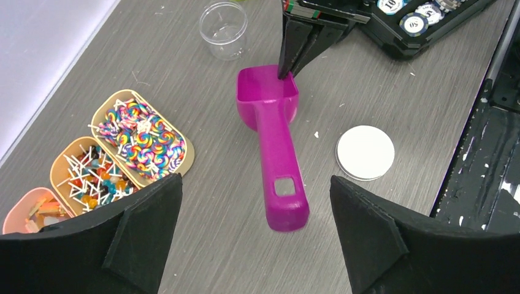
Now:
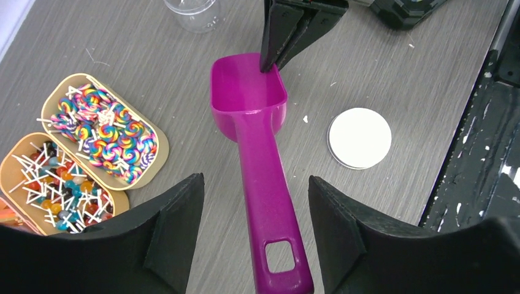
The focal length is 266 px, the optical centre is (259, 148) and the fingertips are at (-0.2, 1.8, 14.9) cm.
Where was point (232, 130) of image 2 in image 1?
[252, 120]
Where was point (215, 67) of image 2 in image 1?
[240, 73]
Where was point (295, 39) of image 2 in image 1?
[306, 50]
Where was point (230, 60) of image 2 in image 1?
[253, 70]
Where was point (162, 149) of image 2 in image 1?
[189, 156]
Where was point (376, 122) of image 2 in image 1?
[381, 138]
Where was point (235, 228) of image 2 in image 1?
[249, 230]
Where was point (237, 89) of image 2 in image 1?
[258, 90]
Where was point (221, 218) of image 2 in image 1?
[236, 220]
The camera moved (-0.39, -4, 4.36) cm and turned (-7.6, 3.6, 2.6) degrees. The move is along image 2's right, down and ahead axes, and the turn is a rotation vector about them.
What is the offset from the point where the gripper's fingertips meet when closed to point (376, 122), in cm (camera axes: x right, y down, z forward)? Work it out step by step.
In image 1: (381, 138)
Lens distortion: small
With the camera's turn undone = (381, 138) rotated by (7.6, -3.6, -2.6) degrees = (362, 98)
Parallax in y = 98 − 122 = -24 px
Pixels from centre = 98 − 148 = -50 px
Depth = (focal length × move down − pixels from centre × move ahead) / parallax = (266 × (-4) − (-50) × 4.36) / (-24) = (-1064 − (-218)) / (-24) = -846 / (-24) = 35.2 cm
Right of the camera ≈ 15.6 cm
Down from the camera ≈ -3.5 cm
Offset = (right, down, depth) − fingertips = (15.6, -3.5, 35.2) − (-0.2, 1.8, 14.9) = (15.8, -5.3, 20.3) cm
If I closed now, would that point be between the fingertips? no
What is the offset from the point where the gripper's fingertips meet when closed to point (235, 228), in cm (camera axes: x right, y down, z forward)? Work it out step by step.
In image 1: (249, 230)
Lens distortion: small
With the camera's turn undone = (249, 230) rotated by (7.6, -3.6, -2.6) degrees = (236, 194)
Parallax in y = 194 − 228 = -34 px
Pixels from centre = 194 − 148 = 46 px
Depth = (focal length × move down − pixels from centre × move ahead) / parallax = (266 × (-4) − 46 × 4.36) / (-34) = (-1064 − 200.56) / (-34) = -1264.56 / (-34) = 37.2 cm
Right of the camera = (x − centre x) × depth / focal length = (235 − 259) × 37.2 / 266 = -3.4 cm
Down from the camera = (y − centre y) × depth / focal length = (228 − 148) × 37.2 / 266 = 11.2 cm
Offset = (right, down, depth) − fingertips = (-3.4, 11.2, 37.2) − (-0.2, 1.8, 14.9) = (-3.2, 9.4, 22.3) cm
If I closed now, would that point be between the fingertips? no
